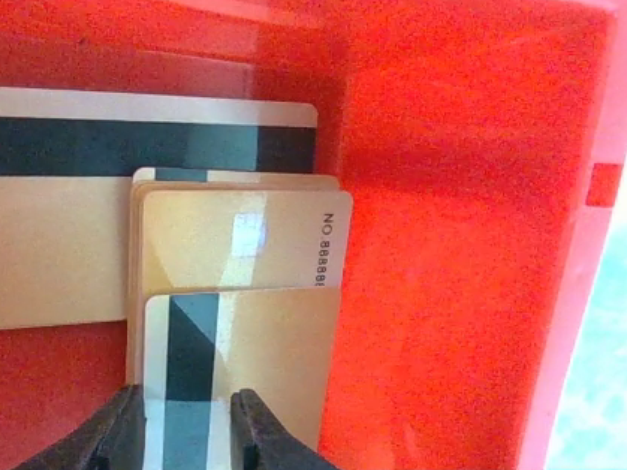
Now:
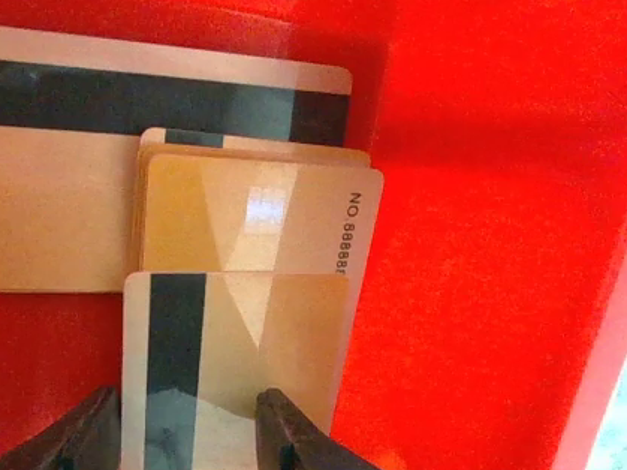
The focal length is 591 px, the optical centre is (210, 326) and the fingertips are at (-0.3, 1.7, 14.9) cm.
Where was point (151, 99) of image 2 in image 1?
[139, 142]
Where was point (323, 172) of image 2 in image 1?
[299, 197]
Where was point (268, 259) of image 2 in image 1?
[255, 278]
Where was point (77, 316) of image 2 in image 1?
[77, 346]
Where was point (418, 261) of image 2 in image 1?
[388, 272]
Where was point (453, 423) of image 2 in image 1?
[432, 419]
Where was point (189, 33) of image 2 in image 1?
[168, 82]
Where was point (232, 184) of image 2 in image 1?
[219, 213]
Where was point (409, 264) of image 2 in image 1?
[380, 275]
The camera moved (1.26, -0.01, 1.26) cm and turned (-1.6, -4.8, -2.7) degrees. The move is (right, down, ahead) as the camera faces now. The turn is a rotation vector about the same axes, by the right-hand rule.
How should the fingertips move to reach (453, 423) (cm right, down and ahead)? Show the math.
Same point in image 1: (432, 419)
Lens distortion: small
Corrected for the turn = (432, 419) rotated by (1.6, 4.8, 2.7) degrees = (485, 417)
Disparity in x = 485 - 453 = 32 px
Pixels from centre = 485 - 210 = 275 px
Depth = (focal length * move right - pixels from centre * move ahead) / disparity = (591 * 1.26 - 275 * 1.26) / 32 = (744.66 - 346.5) / 32 = 398.16 / 32 = 12.4 cm
Right of the camera = (x - centre x) * depth / focal length = (453 - 210) * 12.4 / 591 = 5.1 cm
Down from the camera = (y - centre y) * depth / focal length = (423 - 326) * 12.4 / 591 = 2.0 cm
Offset = (right, down, depth) - fingertips = (5.1, 2.0, 12.4) - (-0.3, 1.7, 14.9) = (5.4, 0.3, -2.5) cm
Would the fingertips close on that exact spot? no
